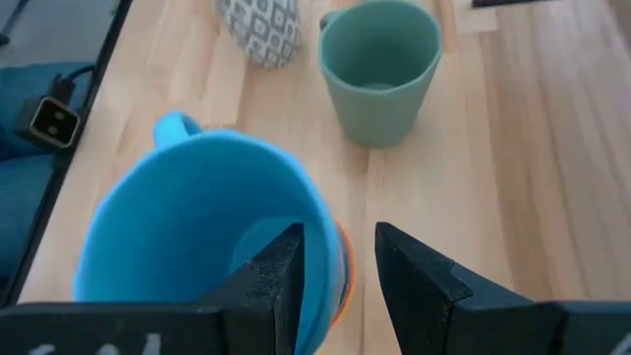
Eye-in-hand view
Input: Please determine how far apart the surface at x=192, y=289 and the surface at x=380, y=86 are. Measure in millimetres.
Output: 257 mm
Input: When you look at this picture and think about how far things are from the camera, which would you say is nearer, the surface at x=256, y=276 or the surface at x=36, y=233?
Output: the surface at x=256, y=276
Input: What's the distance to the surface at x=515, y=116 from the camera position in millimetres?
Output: 294 mm
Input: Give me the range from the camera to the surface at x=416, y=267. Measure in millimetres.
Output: 73 mm
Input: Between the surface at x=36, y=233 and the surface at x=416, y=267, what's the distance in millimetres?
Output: 409 mm
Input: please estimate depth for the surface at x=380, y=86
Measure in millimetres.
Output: 320 mm
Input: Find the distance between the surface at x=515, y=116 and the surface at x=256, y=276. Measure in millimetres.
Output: 312 mm
